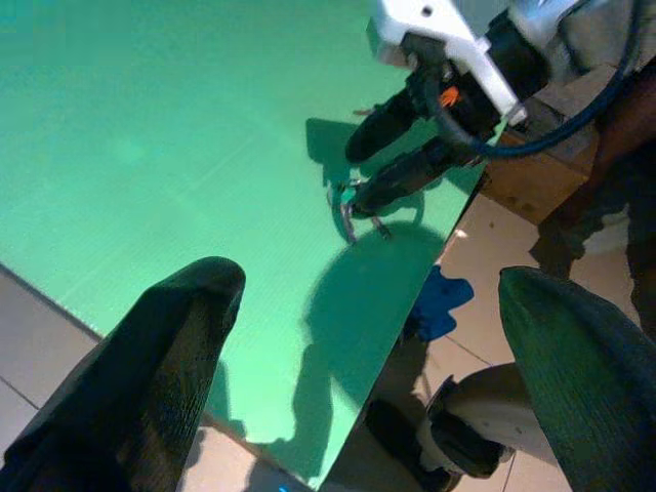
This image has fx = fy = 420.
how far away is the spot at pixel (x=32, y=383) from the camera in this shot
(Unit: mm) About 670 mm.
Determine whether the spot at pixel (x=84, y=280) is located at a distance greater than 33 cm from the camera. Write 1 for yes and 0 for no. 0
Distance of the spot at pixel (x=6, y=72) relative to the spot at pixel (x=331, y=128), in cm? About 22.8 cm.
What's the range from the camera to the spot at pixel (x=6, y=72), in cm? About 28.3 cm.
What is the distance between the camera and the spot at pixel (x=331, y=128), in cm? About 32.4 cm.
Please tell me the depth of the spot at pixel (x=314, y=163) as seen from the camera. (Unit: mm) About 301 mm.
